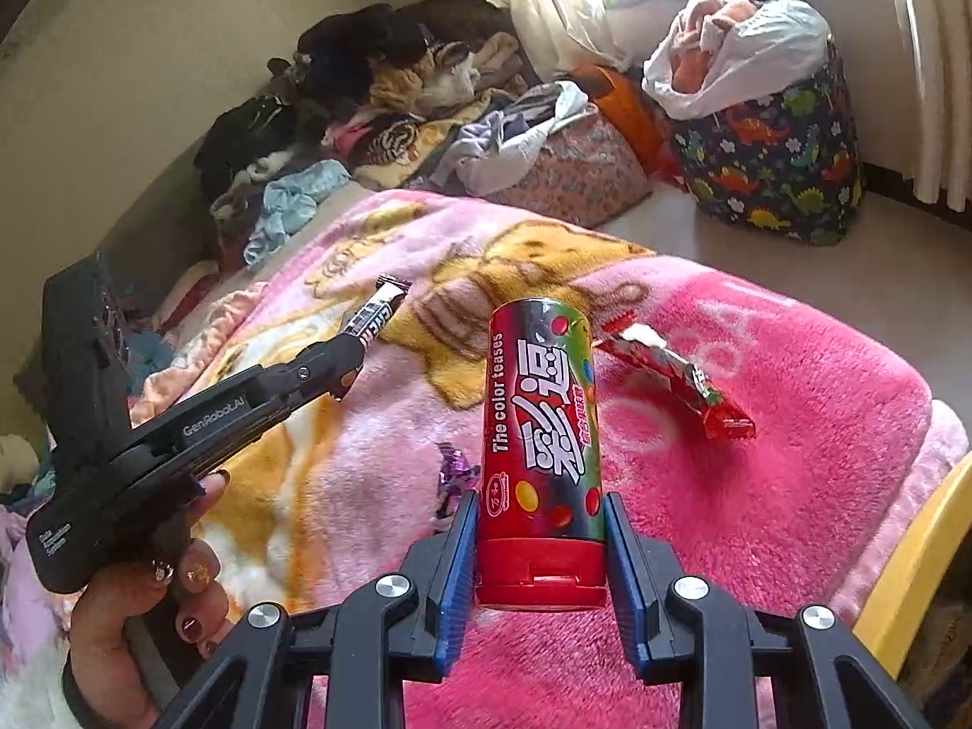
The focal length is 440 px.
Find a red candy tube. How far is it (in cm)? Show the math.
Pixel: (540, 442)
Edges: (483, 455), (599, 455)
Apparent size = 599 - 483 = 116 px
Real size ≈ 3.1 cm
Distance = focal length · real size / apparent size = 440 · 3.1 / 116 = 11.8 cm
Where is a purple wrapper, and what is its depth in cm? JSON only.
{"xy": [454, 470], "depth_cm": 19.9}
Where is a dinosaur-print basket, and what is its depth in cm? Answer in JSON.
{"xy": [771, 152], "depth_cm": 75.4}
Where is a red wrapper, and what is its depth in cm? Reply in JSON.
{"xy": [676, 375], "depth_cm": 20.2}
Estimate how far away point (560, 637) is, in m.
0.163
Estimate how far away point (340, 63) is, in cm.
110.9
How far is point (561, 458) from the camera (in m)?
0.110
